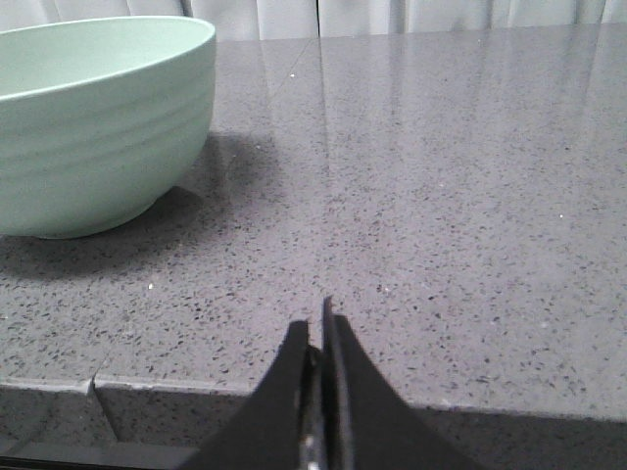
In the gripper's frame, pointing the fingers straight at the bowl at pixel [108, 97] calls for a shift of 9 centimeters left and 5 centimeters up.
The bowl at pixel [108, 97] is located 15 centimeters from the end effector's fingertips.
